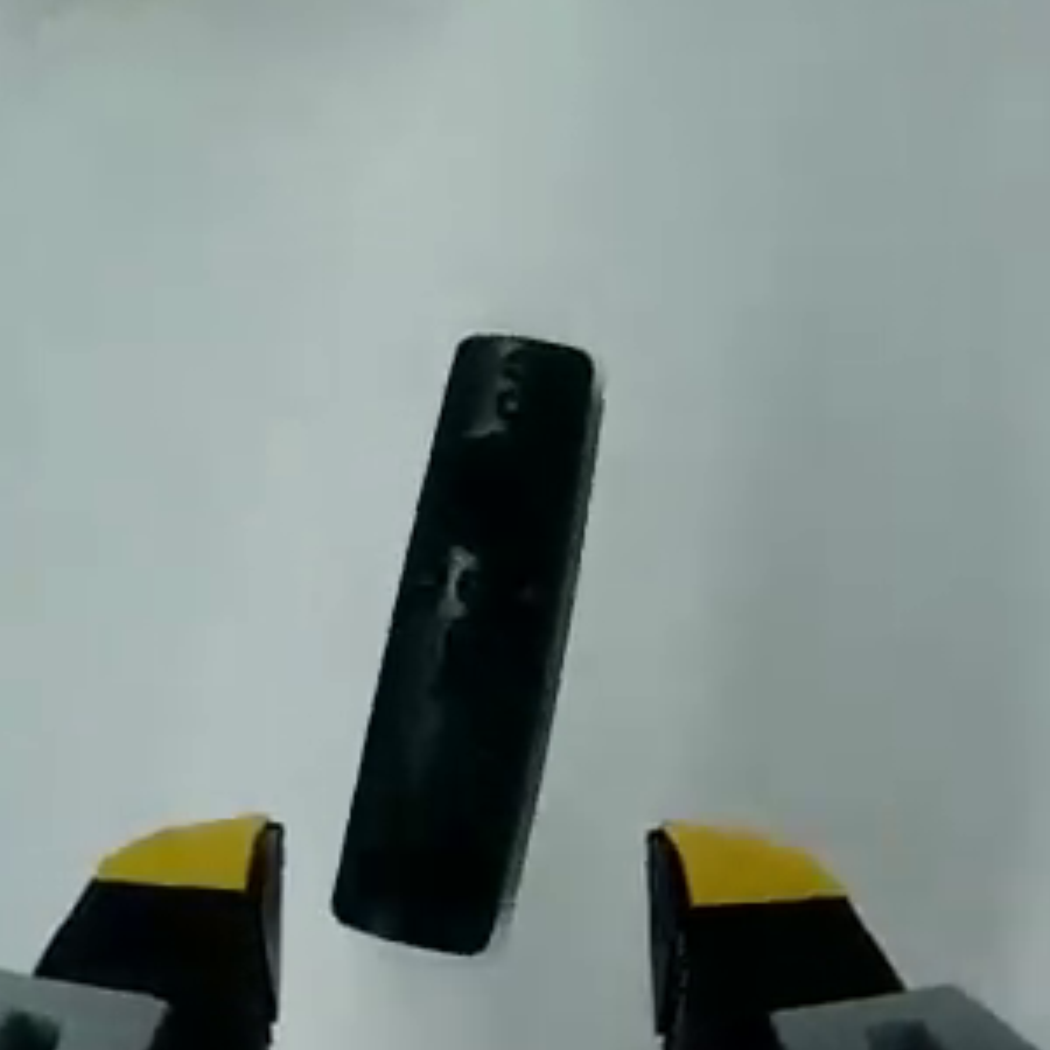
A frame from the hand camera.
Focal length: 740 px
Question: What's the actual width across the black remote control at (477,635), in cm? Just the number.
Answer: 4.0

